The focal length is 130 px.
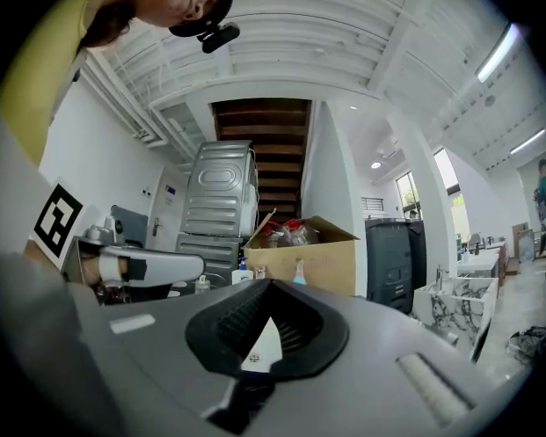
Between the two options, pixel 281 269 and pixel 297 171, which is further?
pixel 297 171

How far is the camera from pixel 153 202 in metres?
1.886

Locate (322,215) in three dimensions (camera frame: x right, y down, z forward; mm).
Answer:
(569, -30, 1484)

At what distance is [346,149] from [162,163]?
2.982 meters

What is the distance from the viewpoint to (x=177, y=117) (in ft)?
4.380

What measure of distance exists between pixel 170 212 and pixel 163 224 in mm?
317

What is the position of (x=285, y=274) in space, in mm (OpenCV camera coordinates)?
(56, 256, 577)

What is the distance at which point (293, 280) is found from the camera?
1.867 ft

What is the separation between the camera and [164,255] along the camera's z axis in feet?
0.307

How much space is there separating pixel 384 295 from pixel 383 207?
20.779ft

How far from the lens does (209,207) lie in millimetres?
918

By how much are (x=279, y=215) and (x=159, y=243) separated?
2421mm

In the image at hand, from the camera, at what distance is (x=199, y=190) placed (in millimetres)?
944

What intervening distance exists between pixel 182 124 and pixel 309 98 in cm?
176.0

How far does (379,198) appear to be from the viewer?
540.5cm

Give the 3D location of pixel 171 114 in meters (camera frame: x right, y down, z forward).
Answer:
(-1.389, -1.423, 1.265)

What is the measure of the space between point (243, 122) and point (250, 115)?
5.89 inches

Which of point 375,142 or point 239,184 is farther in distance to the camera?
point 375,142

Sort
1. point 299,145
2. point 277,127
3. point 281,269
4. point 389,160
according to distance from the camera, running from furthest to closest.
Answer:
point 389,160 > point 299,145 > point 277,127 > point 281,269

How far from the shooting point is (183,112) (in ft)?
4.388

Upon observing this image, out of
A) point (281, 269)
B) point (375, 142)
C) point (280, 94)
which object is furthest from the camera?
point (375, 142)

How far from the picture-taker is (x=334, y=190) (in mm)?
1158

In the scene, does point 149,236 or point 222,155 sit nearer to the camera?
point 222,155
